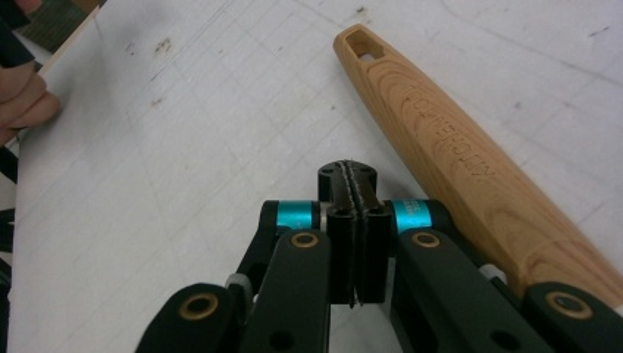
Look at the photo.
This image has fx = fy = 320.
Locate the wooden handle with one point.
(457, 163)

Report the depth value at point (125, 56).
About 26 centimetres.

